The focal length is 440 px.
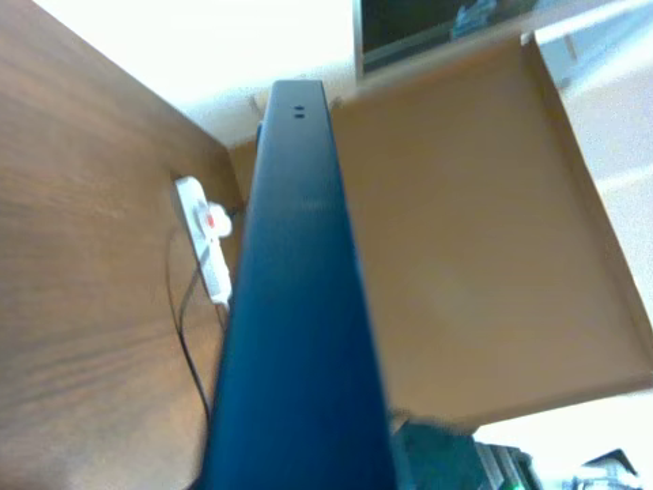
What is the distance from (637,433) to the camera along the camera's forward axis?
2687mm

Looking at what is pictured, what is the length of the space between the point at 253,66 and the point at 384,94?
17.46 inches

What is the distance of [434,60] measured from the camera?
1111 mm

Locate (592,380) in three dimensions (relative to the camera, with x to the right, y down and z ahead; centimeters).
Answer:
(60.4, 30.8, 103.1)

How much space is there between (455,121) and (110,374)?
3.187 feet

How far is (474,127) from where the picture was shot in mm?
1097

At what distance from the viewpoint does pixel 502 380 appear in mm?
1053

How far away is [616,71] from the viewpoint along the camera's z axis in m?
1.976

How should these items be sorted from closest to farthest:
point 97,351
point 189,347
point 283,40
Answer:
point 97,351 < point 189,347 < point 283,40

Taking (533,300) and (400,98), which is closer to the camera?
(533,300)

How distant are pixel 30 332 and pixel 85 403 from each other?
7.7 centimetres

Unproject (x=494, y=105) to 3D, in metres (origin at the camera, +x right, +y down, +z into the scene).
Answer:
(0.407, -0.340, 1.095)

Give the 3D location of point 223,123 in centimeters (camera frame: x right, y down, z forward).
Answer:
(-23.4, -27.7, 99.3)

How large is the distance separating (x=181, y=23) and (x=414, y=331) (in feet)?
2.686

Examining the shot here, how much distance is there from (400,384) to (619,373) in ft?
1.599

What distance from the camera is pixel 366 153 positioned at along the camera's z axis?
1124mm

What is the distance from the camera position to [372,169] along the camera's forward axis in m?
1.120

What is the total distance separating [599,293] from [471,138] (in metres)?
0.463

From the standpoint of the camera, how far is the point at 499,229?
1.073 metres

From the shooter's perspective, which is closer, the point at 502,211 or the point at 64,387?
the point at 64,387

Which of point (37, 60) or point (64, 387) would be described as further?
point (37, 60)

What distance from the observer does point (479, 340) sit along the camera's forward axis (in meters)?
1.065

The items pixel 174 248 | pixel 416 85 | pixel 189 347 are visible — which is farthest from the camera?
pixel 416 85
